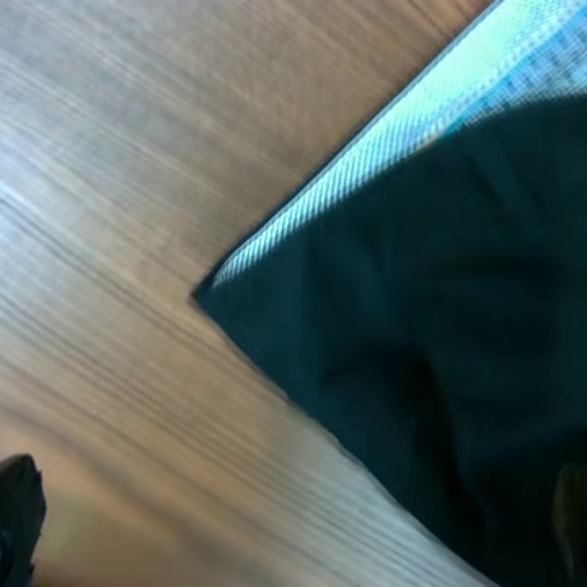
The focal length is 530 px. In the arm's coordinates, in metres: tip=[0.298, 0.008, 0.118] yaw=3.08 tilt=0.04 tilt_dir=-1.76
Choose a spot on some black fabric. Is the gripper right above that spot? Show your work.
Black fabric: pixel (542, 310)
Spot straight below the gripper: (300, 254)
Offset right in the picture ≈ 0.099 m
Offset up in the picture ≈ -0.022 m
Picture right, in the arm's axes = (cos(yaw), sin(yaw)) = (cos(3.08), sin(3.08)) = (-0.998, 0.062)
Picture up, in the arm's axes = (-sin(yaw), cos(yaw)) = (-0.062, -0.998)
Move = offset right × picture right + offset up × picture up = 0.099 × (-0.998, 0.062) + (-0.022) × (-0.062, -0.998) = (-0.097, 0.028) m
Target = tip + move = (0.298, 0.008) + (-0.097, 0.028) = (0.201, 0.036) m
Distance to move = √((-0.097)² + 0.028²) = 0.101 m
Lined up (within 0.02 m)? 0.101 ≥ 0.02, so no
